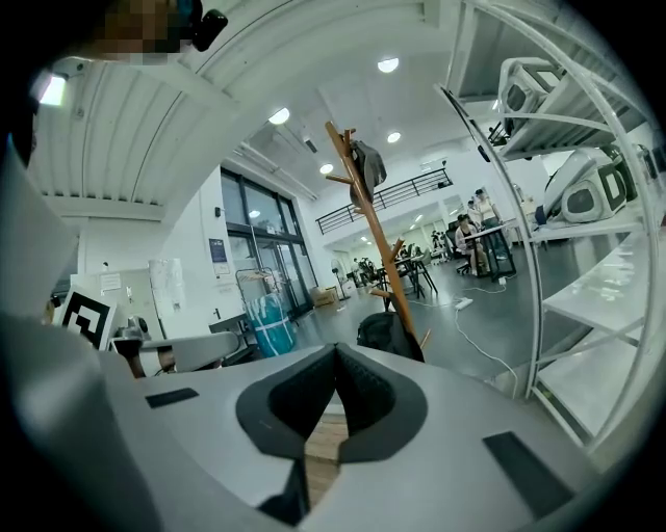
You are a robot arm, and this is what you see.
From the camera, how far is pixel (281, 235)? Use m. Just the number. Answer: 4.66
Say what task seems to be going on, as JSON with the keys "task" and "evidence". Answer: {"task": "unclear; possibly moving a gripper around a workspace", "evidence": "the gripper's jaws hold no obvious object, and a coat stand and a shelf rack are in front of it"}
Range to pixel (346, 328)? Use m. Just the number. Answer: 2.51
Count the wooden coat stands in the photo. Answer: There is one wooden coat stand.
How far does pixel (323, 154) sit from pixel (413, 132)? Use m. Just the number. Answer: 3.46
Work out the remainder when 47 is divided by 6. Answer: The remainder is 5, since 6 times 7 is 42 and 47 minus 42 is 5.
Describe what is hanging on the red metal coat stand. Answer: The coat stand is actually brown and looks wooden rather than red metal, and a grey garment or cap-like item hangs near its top.
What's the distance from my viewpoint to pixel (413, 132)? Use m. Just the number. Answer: 4.34
